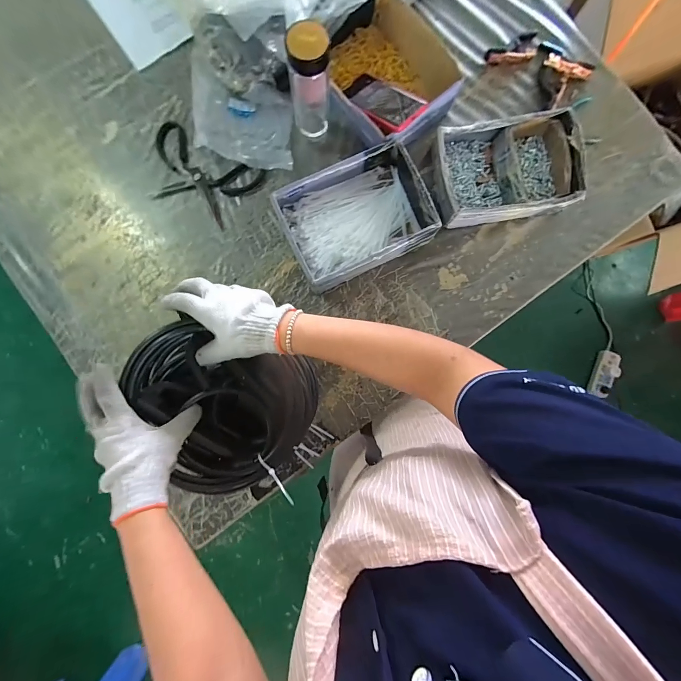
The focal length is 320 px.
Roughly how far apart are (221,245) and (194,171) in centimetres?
15.2

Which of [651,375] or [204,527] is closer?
[204,527]

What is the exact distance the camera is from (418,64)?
63.1cm

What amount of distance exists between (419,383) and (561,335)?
1.46 m

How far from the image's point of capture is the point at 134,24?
634 millimetres

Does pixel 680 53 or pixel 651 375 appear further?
pixel 651 375

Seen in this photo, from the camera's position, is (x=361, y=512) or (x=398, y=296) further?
(x=398, y=296)

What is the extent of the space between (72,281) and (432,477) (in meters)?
0.70

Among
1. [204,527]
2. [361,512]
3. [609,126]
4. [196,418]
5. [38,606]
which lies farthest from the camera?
[38,606]

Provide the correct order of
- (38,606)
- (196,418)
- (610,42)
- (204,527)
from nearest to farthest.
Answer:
(196,418), (204,527), (610,42), (38,606)

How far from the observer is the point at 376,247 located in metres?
0.60

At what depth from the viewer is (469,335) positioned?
62.9cm

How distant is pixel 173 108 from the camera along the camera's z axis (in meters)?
0.63

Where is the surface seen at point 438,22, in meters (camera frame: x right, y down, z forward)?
(0.202, -0.653, 0.662)

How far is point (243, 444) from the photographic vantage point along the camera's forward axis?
0.50 metres

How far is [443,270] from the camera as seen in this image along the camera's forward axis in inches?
24.79

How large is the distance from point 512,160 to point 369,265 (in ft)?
1.12

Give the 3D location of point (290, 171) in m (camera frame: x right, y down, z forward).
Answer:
(-0.096, -0.326, 0.620)

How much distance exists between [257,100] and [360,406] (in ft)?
2.06

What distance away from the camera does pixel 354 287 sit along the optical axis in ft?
2.03

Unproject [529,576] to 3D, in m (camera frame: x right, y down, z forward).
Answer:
(0.098, 0.123, 0.167)

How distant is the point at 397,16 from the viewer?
23.51 inches

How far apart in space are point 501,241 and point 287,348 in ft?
1.65
